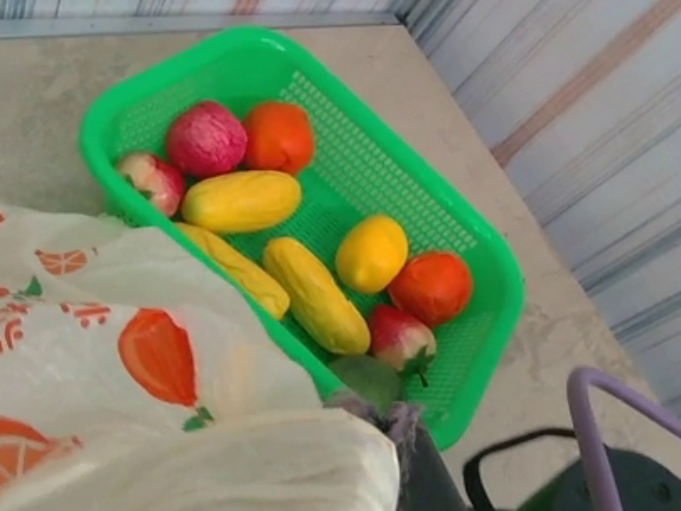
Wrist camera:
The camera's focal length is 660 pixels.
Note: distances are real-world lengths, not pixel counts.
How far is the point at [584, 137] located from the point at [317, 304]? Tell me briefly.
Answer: Roughly 48.2 centimeters.
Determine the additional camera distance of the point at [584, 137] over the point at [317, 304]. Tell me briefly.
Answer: by 28.2 centimeters
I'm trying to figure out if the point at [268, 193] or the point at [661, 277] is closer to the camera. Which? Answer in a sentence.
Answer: It's the point at [268, 193].
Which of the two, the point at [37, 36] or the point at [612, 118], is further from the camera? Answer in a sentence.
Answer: The point at [612, 118] is the farther one.
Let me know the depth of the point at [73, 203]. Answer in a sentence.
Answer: The point at [73, 203] sits about 54.4 centimeters away.
